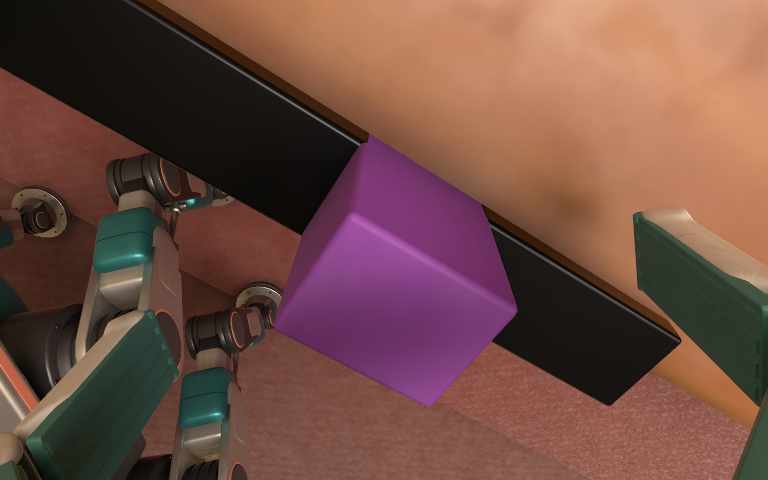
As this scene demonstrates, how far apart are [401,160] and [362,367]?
0.069 m

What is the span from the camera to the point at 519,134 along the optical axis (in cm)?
18.7

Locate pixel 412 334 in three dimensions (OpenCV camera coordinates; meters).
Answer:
(0.007, 0.024, 0.144)

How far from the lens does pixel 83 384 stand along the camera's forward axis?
0.451ft

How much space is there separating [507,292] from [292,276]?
59 millimetres

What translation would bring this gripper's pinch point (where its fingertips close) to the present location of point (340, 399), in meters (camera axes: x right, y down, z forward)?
(-0.095, 0.321, 1.026)

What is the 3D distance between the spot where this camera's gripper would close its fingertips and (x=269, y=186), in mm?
53

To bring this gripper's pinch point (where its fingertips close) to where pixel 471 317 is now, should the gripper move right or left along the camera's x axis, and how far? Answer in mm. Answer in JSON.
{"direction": "right", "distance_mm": 19}

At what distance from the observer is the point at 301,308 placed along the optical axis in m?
0.141

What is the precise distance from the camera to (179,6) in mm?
170

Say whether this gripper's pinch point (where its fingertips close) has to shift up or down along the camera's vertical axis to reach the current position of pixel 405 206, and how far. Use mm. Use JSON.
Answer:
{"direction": "up", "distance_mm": 26}

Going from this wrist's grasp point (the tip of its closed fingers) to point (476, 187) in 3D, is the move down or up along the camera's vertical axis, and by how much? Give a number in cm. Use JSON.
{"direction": "up", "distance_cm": 3.5}

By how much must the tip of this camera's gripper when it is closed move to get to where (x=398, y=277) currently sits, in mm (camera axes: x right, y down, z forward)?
(1, -8, -36)

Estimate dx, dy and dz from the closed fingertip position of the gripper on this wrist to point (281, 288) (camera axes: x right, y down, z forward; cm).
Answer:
(-19.5, 7.4, 88.6)

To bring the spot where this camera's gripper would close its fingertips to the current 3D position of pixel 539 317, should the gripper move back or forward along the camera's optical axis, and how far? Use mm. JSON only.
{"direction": "forward", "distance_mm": 32}

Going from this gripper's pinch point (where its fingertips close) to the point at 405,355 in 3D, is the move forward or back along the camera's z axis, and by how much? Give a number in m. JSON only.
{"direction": "back", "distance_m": 0.025}

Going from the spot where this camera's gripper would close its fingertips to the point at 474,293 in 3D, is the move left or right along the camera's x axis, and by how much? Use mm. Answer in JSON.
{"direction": "right", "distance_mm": 20}

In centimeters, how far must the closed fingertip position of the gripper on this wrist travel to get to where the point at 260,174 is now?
5.7

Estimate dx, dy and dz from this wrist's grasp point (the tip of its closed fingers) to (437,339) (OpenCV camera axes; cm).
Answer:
(1.1, 0.8, -2.7)
